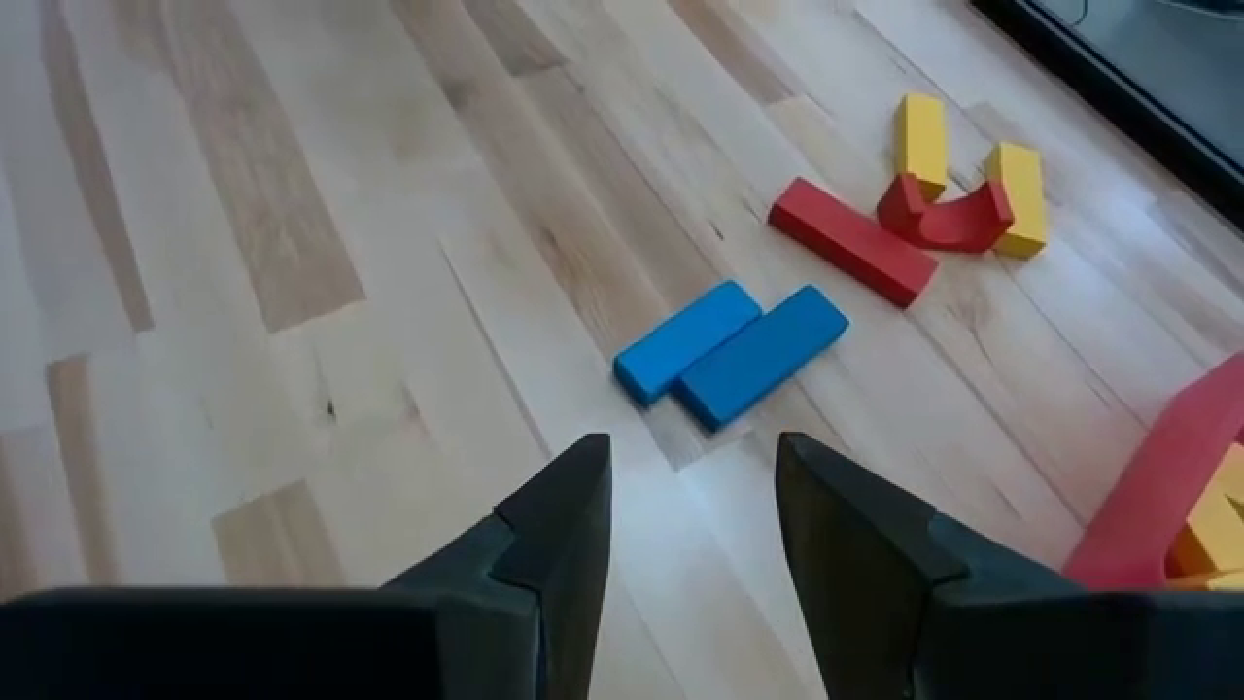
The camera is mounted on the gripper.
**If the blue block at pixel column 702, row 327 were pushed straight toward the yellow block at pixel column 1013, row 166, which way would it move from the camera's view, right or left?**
right

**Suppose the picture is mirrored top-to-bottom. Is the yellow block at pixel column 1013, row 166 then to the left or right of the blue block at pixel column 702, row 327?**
right

